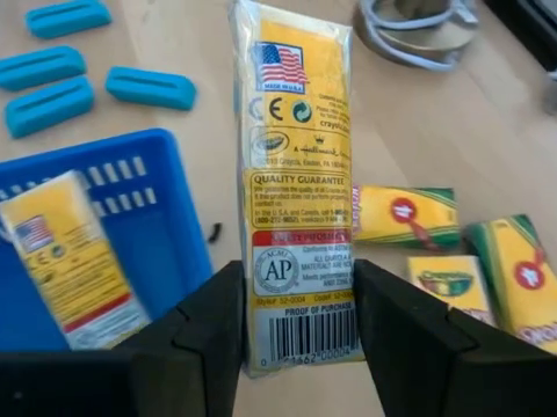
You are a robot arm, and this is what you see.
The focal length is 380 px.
- For a narrow frame that holds only half the photo, right or left, which half should go in so the glossy yellow crayon box at pixel (49, 219) is included?
- Left.
- If the photo were flipped vertically, which side would the light-blue block at pixel (59, 102) be on, left or right?
- Left.
- Imagine arms parked at each side of the frame. Which arm, left or right, would need to stretch more to reach the glossy yellow crayon box at pixel (49, 219)?
- Right.
